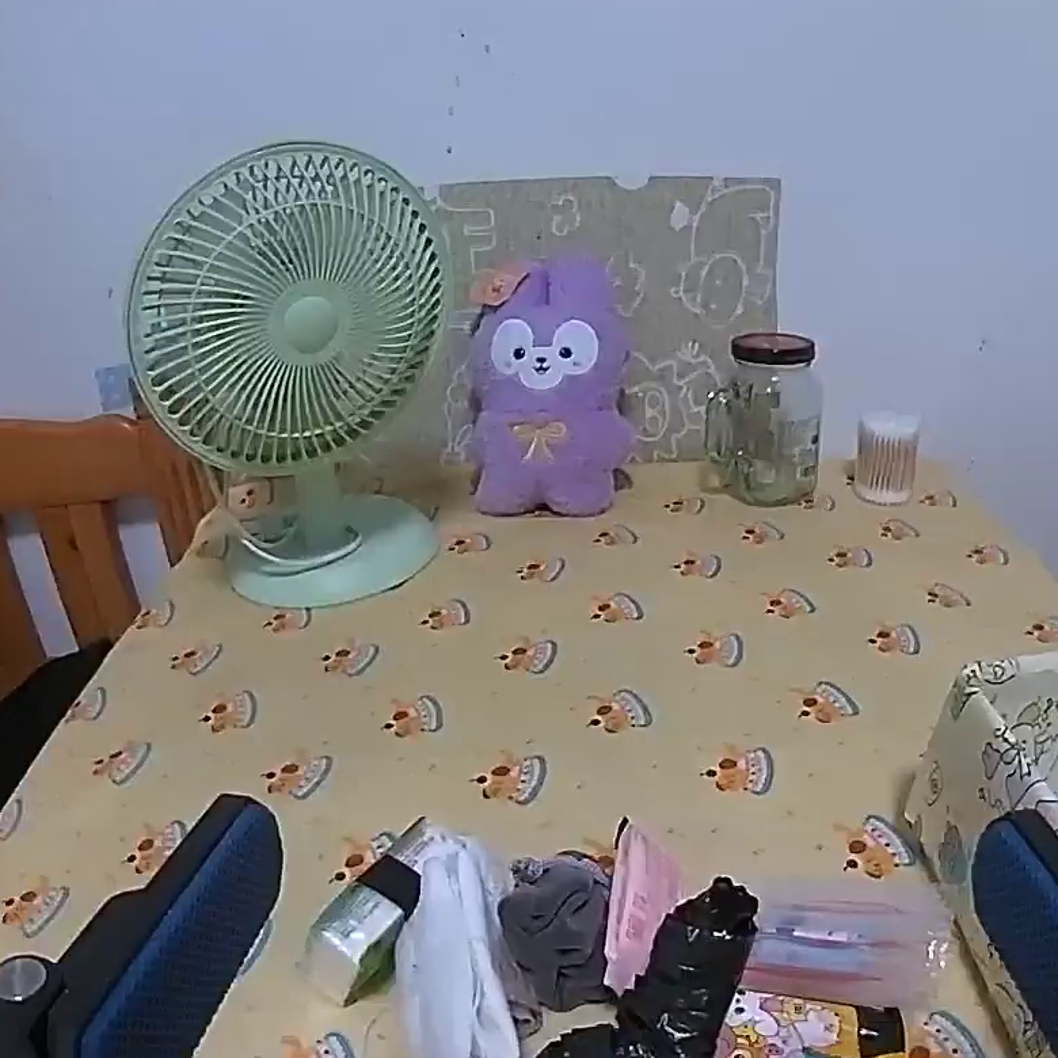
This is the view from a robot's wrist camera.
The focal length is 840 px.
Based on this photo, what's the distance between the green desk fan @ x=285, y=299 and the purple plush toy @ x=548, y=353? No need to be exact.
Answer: 27 centimeters.
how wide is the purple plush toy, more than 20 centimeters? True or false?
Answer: False.
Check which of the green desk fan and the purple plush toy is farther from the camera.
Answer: The purple plush toy.
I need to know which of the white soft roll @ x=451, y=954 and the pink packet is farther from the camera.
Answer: The pink packet.
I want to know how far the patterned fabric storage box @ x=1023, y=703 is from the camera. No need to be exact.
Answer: 33 centimeters.
